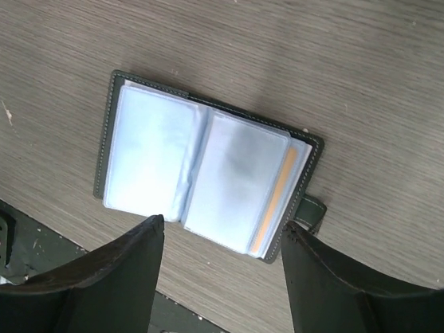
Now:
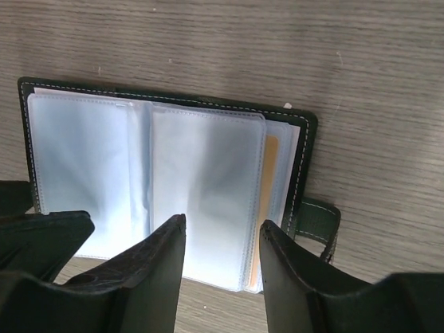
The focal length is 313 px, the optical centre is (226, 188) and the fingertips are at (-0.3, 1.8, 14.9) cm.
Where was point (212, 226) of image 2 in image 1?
[236, 204]
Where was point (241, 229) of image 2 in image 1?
[255, 211]
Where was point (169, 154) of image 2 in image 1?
[217, 147]
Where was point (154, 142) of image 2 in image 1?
[209, 137]
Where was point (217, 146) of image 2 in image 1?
[252, 148]
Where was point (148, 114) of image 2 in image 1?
[208, 116]
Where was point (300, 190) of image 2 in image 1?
[303, 189]
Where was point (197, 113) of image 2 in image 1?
[244, 122]
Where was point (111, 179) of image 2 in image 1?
[169, 157]
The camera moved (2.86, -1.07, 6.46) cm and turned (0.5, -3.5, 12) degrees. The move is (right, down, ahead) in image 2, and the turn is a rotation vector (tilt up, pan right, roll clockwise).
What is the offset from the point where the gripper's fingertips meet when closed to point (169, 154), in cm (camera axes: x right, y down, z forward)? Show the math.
Match in image 1: (217, 147)
Lens distortion: small
Corrected for the turn = (217, 147) rotated by (-0.5, 3.5, -12) degrees = (228, 151)
Disparity in x = 228 − 169 = 59 px
Pixels from centre = 228 − 226 = 2 px
Depth = (focal length × move right − pixels from centre × move ahead) / disparity = (313 × 2.86 − 2 × 6.46) / 59 = (895.18 − 12.92) / 59 = 882.26 / 59 = 15.0 cm
Right of the camera = (x − centre x) × depth / focal length = (169 − 226) × 15.0 / 313 = -2.7 cm
Down from the camera = (y − centre y) × depth / focal length = (154 − 188) × 15.0 / 313 = -1.6 cm
From the fingertips = (right, down, depth) − fingertips = (-2.7, -1.6, 15.0) − (-0.3, 1.8, 14.9) = (-2.4, -3.4, 0.1) cm
Would the fingertips close on that exact spot? no
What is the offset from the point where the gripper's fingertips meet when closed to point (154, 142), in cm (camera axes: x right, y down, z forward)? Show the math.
Match in image 1: (209, 137)
Lens distortion: small
Corrected for the turn = (209, 137) rotated by (-0.5, 3.5, -12) degrees = (218, 143)
Disparity in x = 218 − 154 = 64 px
Pixels from centre = 218 − 226 = -8 px
Depth = (focal length × move right − pixels from centre × move ahead) / disparity = (313 × 2.86 − (-8) × 6.46) / 64 = (895.18 − (-51.68)) / 64 = 946.86 / 64 = 14.8 cm
Right of the camera = (x − centre x) × depth / focal length = (154 − 226) × 14.8 / 313 = -3.4 cm
Down from the camera = (y − centre y) × depth / focal length = (142 − 188) × 14.8 / 313 = -2.2 cm
From the fingertips = (right, down, depth) − fingertips = (-3.4, -2.2, 14.8) − (-0.3, 1.8, 14.9) = (-3.1, -4.0, -0.1) cm
Would the fingertips close on that exact spot? no
